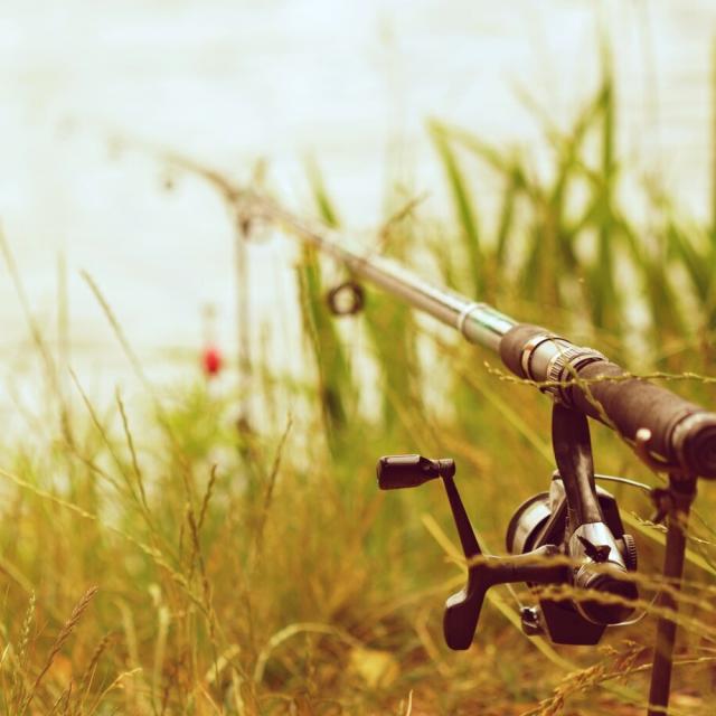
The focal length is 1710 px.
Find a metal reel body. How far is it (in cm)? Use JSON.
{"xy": [553, 530], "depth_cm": 87.5}
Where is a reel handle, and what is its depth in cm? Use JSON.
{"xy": [472, 550], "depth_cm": 85.8}
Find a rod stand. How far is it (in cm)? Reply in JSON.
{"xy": [672, 578], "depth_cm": 76.5}
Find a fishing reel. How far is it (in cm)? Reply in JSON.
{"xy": [540, 545], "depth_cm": 87.8}
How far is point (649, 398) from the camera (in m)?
0.759
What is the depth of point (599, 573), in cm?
80.3
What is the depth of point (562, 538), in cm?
87.7
